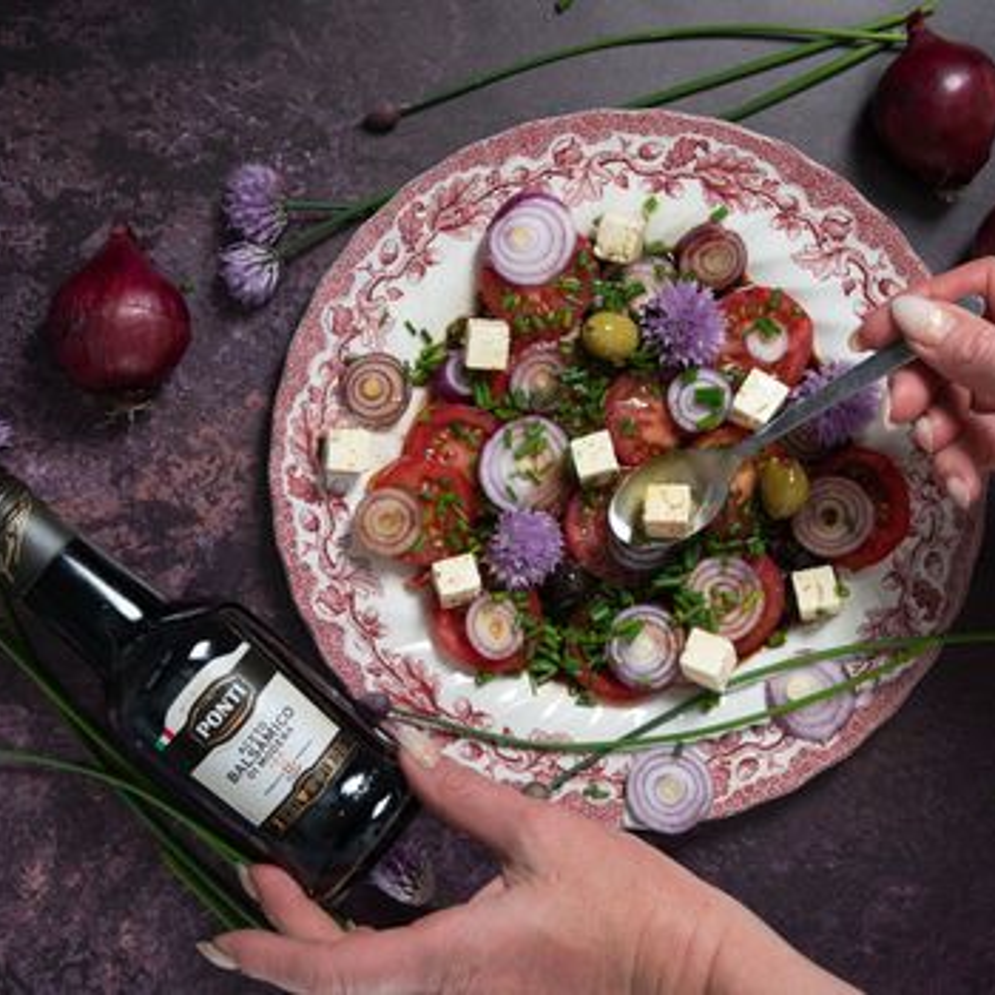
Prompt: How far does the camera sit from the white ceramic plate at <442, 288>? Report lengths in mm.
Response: 771 millimeters

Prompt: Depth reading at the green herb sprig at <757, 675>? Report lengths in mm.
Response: 762 millimeters

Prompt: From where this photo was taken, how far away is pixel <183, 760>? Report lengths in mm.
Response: 703 millimeters

